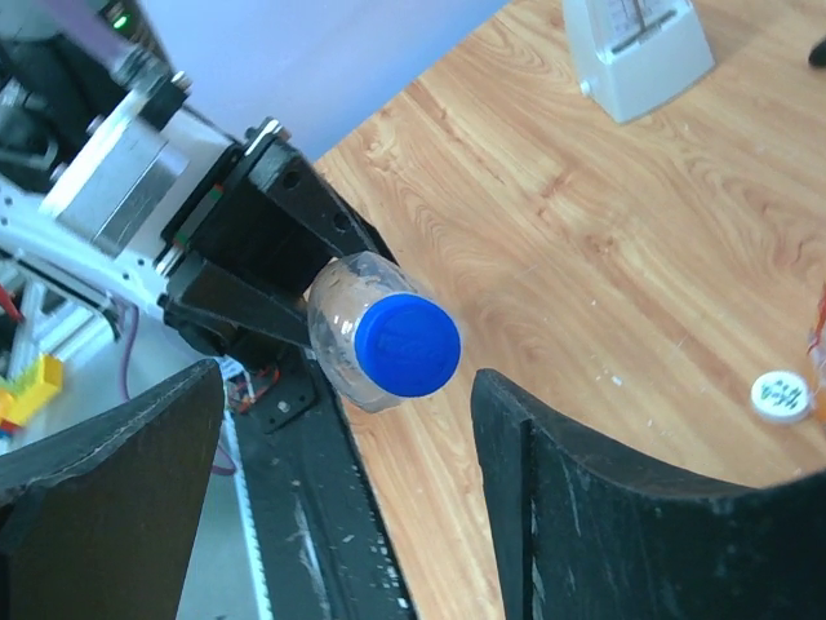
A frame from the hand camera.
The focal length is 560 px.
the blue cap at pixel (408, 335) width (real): 0.031 m.
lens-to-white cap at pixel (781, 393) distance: 0.331 m.
